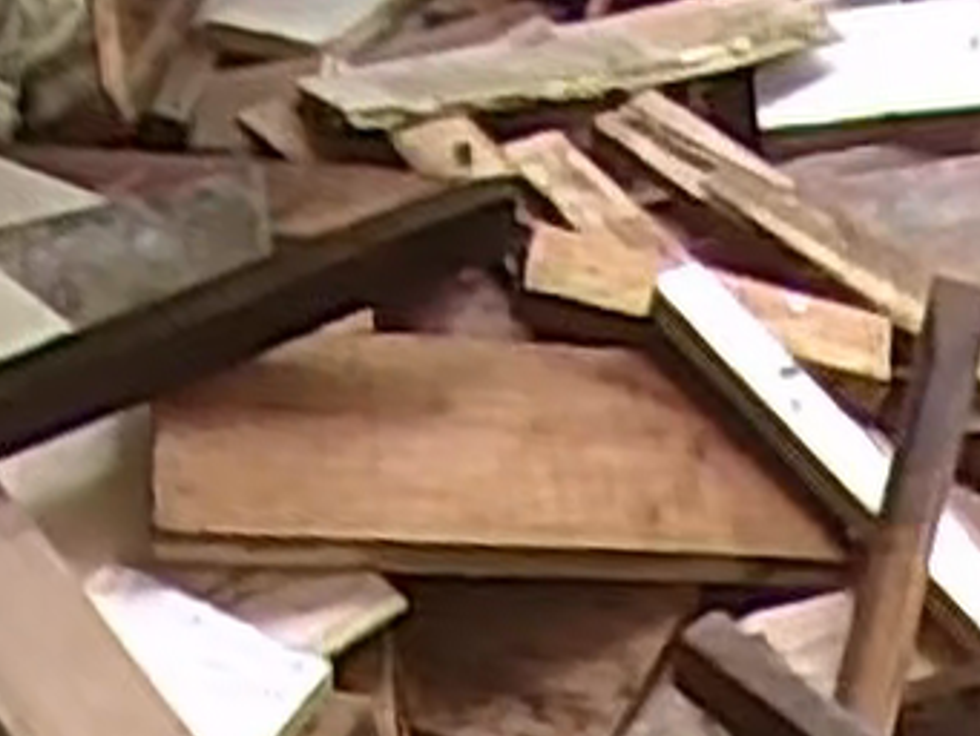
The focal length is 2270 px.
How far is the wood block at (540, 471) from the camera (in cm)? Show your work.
Endpoints: (152, 515), (841, 541)
Real size ≈ 28.6 cm
Size in the image = √((841 - 152)² + (541 - 515)²) = 689 px
Depth = focal length × real size / size in the image = 2270 × 28.6 / 689 = 94.2 cm
